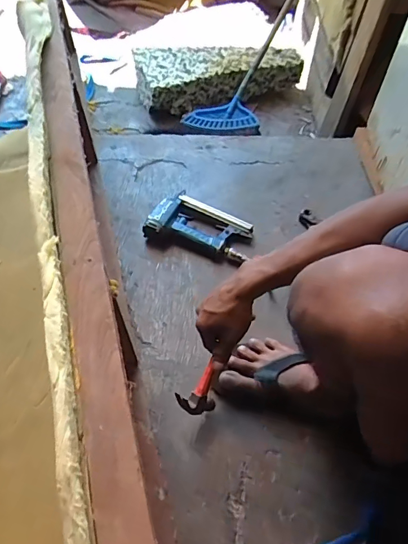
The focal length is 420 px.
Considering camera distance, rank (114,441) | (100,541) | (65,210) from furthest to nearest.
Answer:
1. (65,210)
2. (114,441)
3. (100,541)

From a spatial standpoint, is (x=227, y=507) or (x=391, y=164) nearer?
(x=227, y=507)

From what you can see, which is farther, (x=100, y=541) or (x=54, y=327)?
(x=54, y=327)

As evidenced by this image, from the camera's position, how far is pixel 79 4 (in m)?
1.643

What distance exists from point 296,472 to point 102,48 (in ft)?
4.791

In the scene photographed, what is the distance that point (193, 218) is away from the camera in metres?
0.900

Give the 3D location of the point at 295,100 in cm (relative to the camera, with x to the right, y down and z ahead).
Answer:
(27.5, -53.1, 138.6)

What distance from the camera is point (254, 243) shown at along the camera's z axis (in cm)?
88.4

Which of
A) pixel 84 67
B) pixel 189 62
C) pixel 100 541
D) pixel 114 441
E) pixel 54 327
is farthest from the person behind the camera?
pixel 84 67

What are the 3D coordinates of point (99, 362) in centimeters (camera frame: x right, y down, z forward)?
(-10.4, 8.9, 39.3)

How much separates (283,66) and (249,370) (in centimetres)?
104.4

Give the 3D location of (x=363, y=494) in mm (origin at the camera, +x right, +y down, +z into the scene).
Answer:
(228, 324, 615)

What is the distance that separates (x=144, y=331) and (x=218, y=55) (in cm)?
94.0

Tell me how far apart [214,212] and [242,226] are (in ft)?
0.214

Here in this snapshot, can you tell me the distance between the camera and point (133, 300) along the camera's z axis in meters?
0.797

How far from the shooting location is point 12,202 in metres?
0.898

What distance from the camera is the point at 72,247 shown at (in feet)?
1.555

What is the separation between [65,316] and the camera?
408mm

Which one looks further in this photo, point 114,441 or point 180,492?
point 180,492

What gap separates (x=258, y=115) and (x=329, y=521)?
1.067m

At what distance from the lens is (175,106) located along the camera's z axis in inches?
50.47

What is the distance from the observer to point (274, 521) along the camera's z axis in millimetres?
600

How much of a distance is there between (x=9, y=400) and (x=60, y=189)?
365mm
